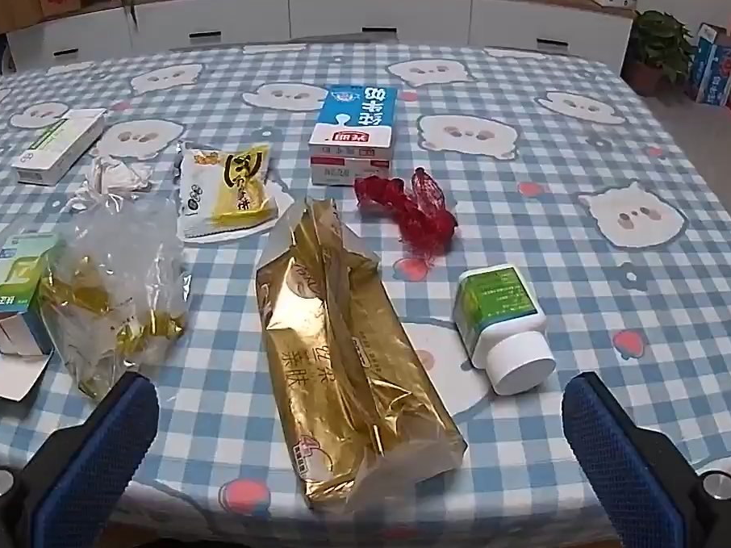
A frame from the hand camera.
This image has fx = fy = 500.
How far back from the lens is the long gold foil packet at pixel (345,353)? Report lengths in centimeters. 21
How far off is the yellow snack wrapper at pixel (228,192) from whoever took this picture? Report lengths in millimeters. 402
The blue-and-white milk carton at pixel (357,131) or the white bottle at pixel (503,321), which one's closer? white bottle
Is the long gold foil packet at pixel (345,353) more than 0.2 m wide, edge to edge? No.
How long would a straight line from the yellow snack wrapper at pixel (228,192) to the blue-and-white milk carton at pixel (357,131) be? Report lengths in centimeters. 12
